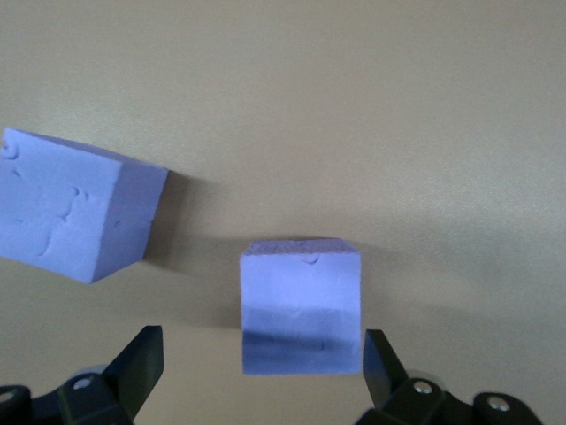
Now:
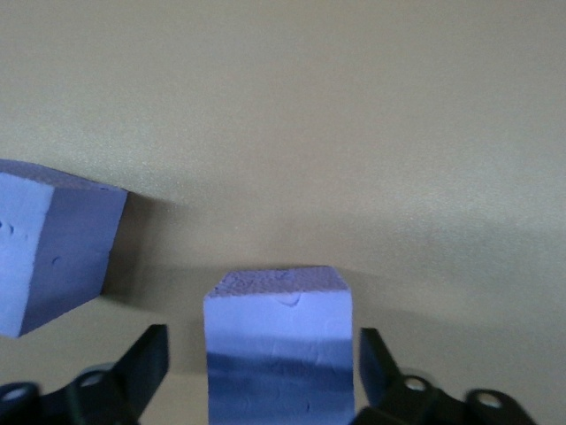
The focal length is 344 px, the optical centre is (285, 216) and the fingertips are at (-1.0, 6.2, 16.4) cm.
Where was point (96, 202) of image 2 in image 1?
[147, 177]
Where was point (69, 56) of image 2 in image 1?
[119, 51]
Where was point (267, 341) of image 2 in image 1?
[290, 295]
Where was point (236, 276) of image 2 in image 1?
[262, 244]
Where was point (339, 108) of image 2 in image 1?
[352, 101]
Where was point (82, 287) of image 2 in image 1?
[132, 249]
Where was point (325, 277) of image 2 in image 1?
[338, 245]
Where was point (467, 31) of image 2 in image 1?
[467, 35]
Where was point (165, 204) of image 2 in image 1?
[200, 181]
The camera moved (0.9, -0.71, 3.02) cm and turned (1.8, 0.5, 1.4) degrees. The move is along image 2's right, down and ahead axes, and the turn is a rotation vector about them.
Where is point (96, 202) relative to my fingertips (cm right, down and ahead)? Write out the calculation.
Match in image 1: (147, 177)
Lens distortion: small
Without the rotation = (147, 177) rotated by (-1.8, -0.5, -1.4) degrees = (143, 191)
Shift in x = 143 - 96 = 47 px
Pixels from centre = 143 - 285 = -142 px
Depth = (focal length × move right - pixels from centre × move ahead) / shift = (344 × 0.9 - (-142) × 3.02) / 47 = (309.6 - (-428.84)) / 47 = 738.44 / 47 = 15.7 cm
Right of the camera = (x - centre x) × depth / focal length = (96 - 285) × 15.7 / 344 = -8.6 cm
Down from the camera = (y - centre y) × depth / focal length = (202 - 216) × 15.7 / 344 = -0.6 cm
From the fingertips = (right, down, depth) - fingertips = (-8.6, -0.6, 15.7) - (-1.0, 6.2, 16.4) = (-7.6, -6.8, -0.7) cm
Would closing now pinch that exact spot? no
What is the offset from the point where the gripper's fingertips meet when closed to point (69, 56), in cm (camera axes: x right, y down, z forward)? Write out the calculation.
Match in image 1: (119, 51)
Lens distortion: small
Without the rotation = (119, 51) rotated by (-1.8, -0.5, -1.4) degrees = (114, 68)
Shift in x = 114 - 69 = 45 px
Pixels from centre = 114 - 285 = -171 px
Depth = (focal length × move right - pixels from centre × move ahead) / shift = (344 × 0.9 - (-171) × 3.02) / 45 = (309.6 - (-516.42)) / 45 = 826.02 / 45 = 18.4 cm
Right of the camera ≈ -11.7 cm
Down from the camera ≈ -8.7 cm
From the fingertips = (right, down, depth) - fingertips = (-11.7, -8.7, 18.4) - (-1.0, 6.2, 16.4) = (-10.7, -14.9, 2.0) cm
Would closing now pinch that exact spot? no
